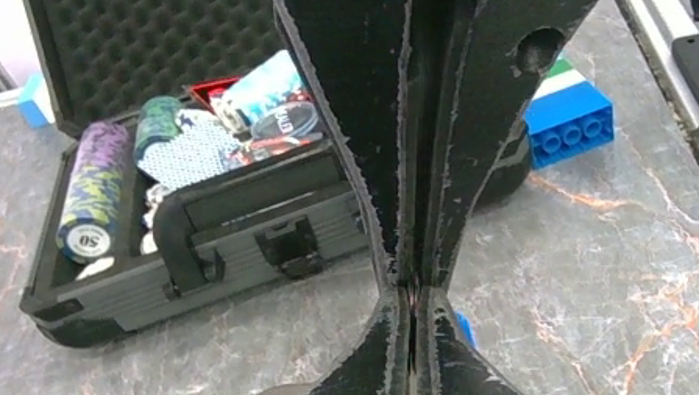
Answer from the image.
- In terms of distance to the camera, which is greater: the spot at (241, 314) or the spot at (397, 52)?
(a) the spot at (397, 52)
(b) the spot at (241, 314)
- (b)
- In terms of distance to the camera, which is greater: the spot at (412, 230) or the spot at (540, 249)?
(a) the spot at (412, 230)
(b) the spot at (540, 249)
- (b)
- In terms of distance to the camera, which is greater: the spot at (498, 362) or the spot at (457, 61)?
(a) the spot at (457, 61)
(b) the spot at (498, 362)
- (b)
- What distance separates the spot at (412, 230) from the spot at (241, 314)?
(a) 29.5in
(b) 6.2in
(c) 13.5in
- (c)
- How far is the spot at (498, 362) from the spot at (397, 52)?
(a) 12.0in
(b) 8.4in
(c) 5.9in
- (a)
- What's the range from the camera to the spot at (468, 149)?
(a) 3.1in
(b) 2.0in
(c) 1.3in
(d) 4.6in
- (d)
